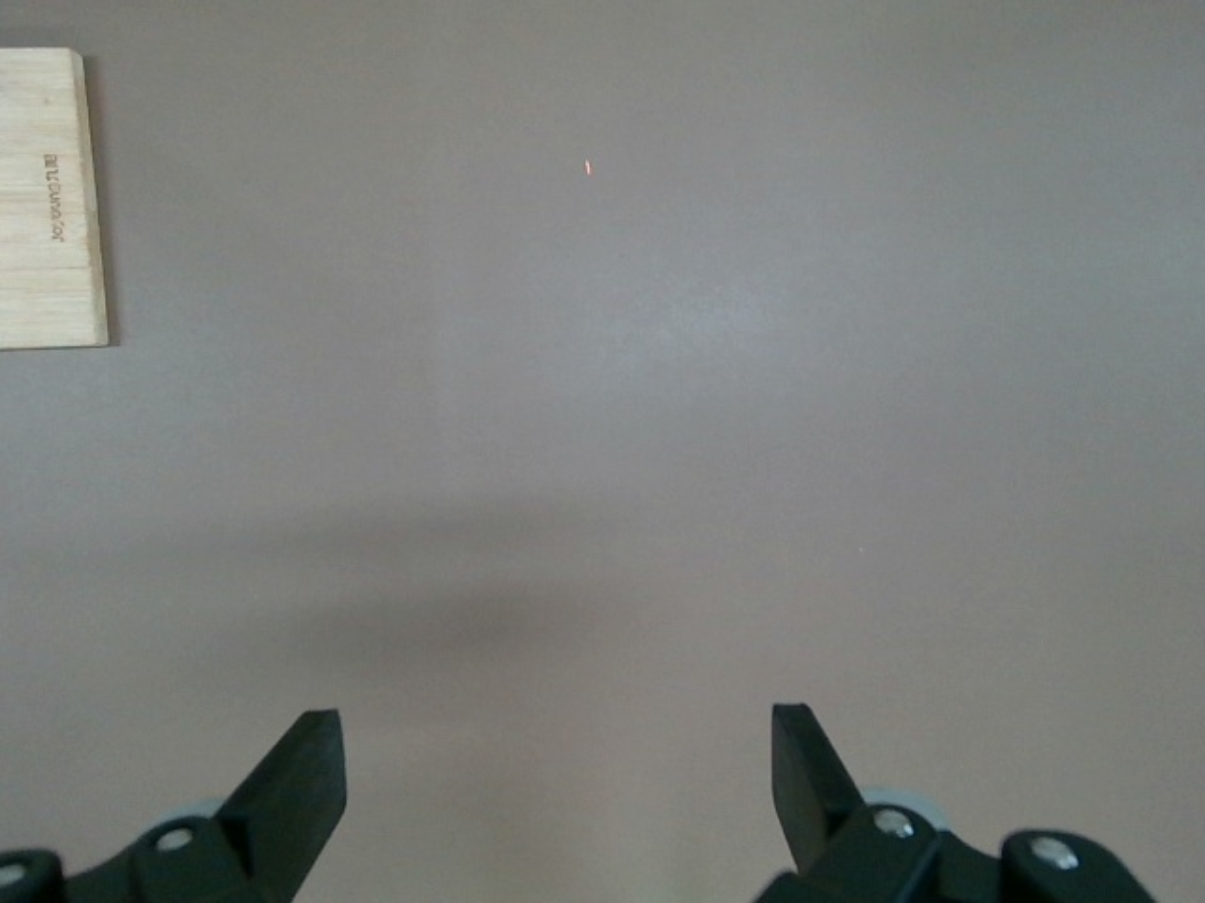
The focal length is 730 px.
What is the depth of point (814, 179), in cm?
62.2
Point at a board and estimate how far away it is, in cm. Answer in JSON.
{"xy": [51, 273], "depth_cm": 59.8}
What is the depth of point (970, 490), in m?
0.650
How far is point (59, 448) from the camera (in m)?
0.622
